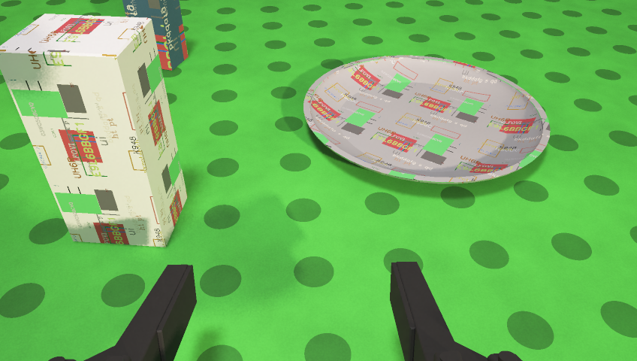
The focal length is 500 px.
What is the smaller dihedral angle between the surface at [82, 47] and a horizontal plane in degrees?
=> 0 degrees
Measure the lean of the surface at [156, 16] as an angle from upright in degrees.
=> 0 degrees
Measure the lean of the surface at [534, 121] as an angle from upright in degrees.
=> 52 degrees
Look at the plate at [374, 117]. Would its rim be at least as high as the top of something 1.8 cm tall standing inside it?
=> no
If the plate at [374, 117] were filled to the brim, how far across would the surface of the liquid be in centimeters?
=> 15.4 cm
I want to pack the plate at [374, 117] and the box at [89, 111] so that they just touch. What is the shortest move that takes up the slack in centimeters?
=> 8.5 cm
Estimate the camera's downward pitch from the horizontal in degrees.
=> 39 degrees
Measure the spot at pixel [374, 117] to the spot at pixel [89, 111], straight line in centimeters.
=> 19.6 cm
